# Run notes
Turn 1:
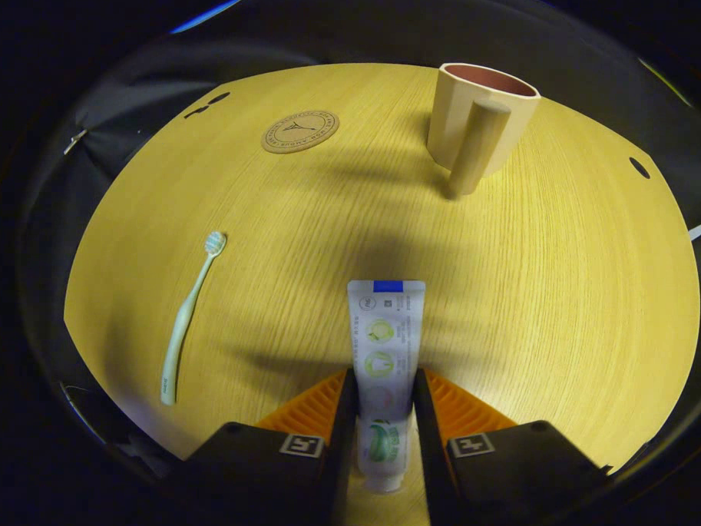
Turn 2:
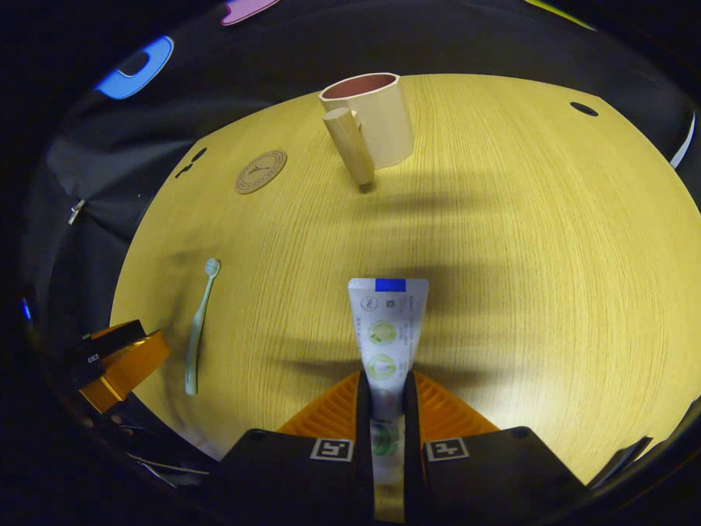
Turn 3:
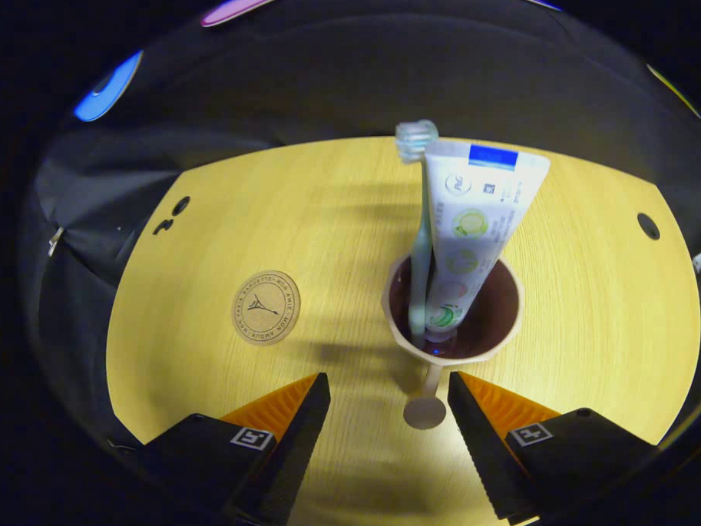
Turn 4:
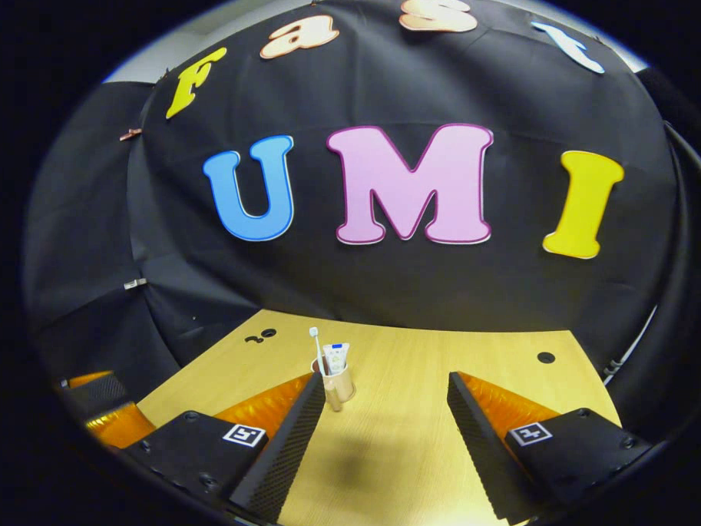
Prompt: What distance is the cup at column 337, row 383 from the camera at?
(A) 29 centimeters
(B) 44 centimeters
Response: B

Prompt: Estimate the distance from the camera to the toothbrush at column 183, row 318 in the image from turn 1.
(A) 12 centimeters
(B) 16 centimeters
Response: B

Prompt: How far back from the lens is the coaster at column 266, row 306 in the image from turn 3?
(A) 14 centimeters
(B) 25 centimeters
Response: B

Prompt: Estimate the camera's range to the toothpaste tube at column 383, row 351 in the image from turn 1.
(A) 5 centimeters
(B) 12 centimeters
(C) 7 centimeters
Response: B

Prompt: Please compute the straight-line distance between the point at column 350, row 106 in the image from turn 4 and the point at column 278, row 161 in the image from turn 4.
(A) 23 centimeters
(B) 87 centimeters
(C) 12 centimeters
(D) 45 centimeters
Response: A

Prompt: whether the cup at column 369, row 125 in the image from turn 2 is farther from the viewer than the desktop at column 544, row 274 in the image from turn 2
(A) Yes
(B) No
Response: A

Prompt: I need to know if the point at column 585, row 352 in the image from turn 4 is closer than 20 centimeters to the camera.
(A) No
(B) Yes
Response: A

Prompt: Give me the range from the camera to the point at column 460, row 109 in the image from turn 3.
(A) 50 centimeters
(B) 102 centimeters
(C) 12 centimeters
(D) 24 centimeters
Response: D

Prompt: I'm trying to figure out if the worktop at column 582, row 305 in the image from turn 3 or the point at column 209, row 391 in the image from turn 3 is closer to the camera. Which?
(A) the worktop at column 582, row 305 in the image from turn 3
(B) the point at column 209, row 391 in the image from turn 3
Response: A

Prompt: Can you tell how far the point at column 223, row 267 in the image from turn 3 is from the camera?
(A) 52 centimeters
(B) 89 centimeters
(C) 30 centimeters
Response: C

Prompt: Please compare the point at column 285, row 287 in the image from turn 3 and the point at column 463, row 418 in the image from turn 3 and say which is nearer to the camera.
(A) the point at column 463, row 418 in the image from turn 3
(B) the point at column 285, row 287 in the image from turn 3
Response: A

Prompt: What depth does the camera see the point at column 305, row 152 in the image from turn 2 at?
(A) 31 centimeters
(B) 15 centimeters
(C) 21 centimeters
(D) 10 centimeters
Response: A

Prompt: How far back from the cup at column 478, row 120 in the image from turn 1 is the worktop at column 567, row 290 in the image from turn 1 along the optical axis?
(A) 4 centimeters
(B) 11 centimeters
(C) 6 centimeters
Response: A

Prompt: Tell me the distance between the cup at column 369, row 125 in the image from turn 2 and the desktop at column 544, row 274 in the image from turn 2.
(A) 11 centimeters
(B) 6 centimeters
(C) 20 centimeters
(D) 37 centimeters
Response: C

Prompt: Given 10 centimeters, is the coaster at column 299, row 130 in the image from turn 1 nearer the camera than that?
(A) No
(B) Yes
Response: A

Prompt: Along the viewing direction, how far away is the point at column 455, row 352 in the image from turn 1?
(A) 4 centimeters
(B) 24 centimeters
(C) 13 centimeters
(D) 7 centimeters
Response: C

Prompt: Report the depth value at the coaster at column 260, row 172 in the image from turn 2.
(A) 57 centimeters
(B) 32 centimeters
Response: B

